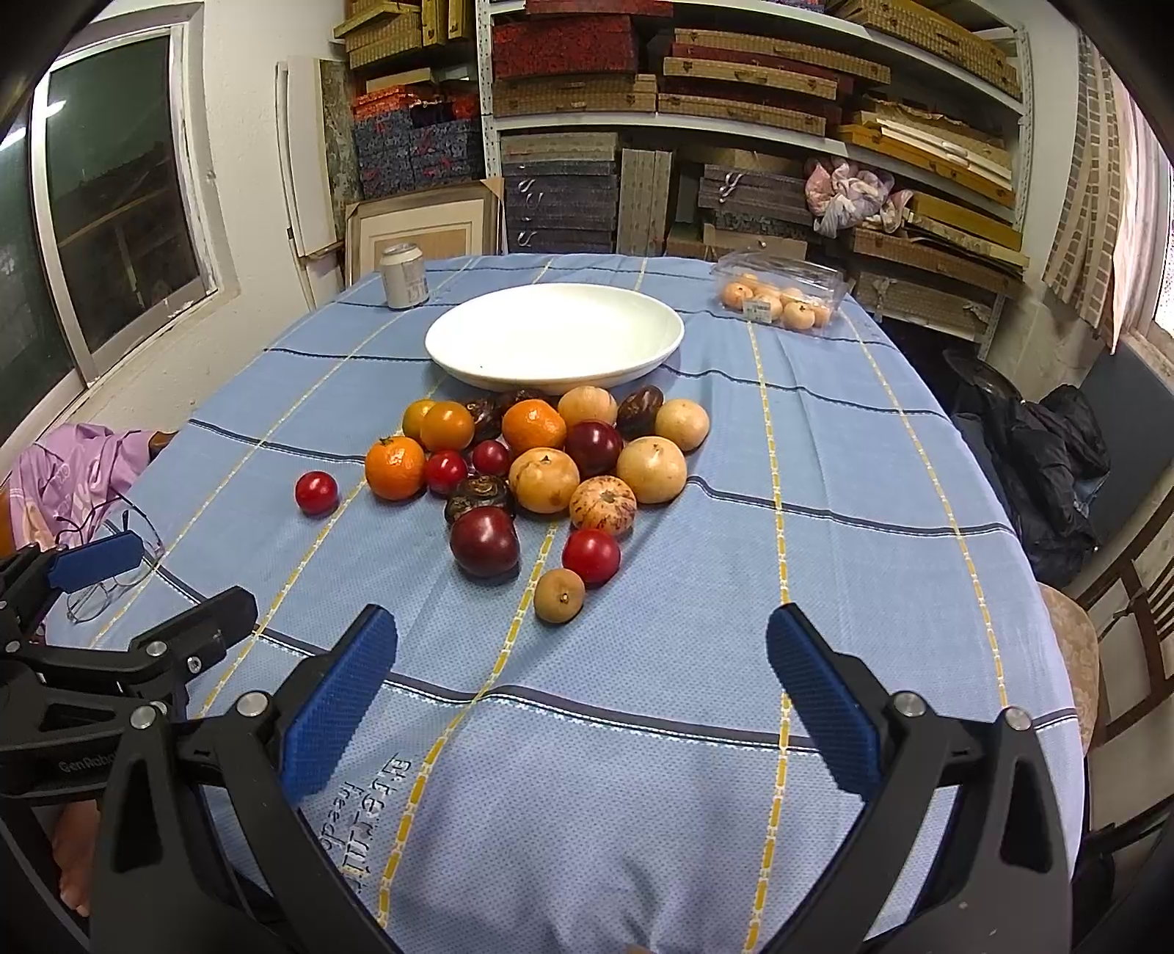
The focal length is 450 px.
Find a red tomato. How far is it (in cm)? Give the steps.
Position in the image: (593, 551)
Endpoints: (569, 537), (615, 573)
Apparent size = √((615 − 569)² + (573 − 537)²) = 58 px
True size ≈ 3.2 cm
Depth = focal length × true size ÷ apparent size = 450 × 3.2 ÷ 58 = 24.8 cm
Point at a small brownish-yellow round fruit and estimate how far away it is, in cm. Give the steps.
Position in the image: (560, 591)
Endpoints: (552, 623), (566, 568)
Apparent size = √((566 − 552)² + (623 − 568)²) = 57 px
True size ≈ 2.9 cm
Depth = focal length × true size ÷ apparent size = 450 × 2.9 ÷ 57 = 22.9 cm
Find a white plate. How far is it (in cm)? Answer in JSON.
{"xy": [556, 339], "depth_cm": 46.8}
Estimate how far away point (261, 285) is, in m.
1.155
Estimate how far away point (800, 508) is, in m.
0.291
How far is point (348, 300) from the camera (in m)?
0.630
